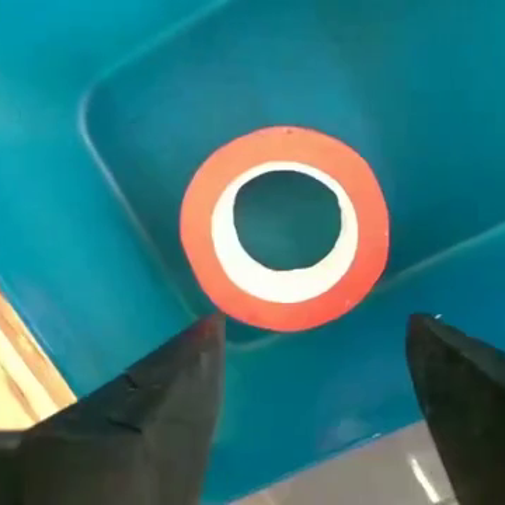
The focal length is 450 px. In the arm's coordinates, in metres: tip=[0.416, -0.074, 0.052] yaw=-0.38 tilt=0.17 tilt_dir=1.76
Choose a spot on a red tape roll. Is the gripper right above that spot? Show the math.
Red tape roll: at (285, 230)
Going straight down, the gripper lands at: (323, 289)
Error right in the image ≈ -0.014 m
Error up in the image ≈ 0.014 m
Image right, in the arm's axes = (cos(yaw), sin(yaw)) = (cos(-0.38), sin(-0.38)) = (0.929, -0.371)
Image up, in the arm's axes = (-sin(yaw), cos(yaw)) = (0.371, 0.929)
Move = error right · image right + error up · image up = -0.014 · (0.929, -0.371) + 0.014 · (0.371, 0.929) = (-0.008, 0.018) m
Goal = tip + move = (0.416, -0.074) + (-0.008, 0.018) = (0.408, -0.056) m
Distance to move = √((-0.008)² + 0.018²) = 0.01970 m
Lined up (within 0.02 m)? 0.01970 < 0.02, so yes
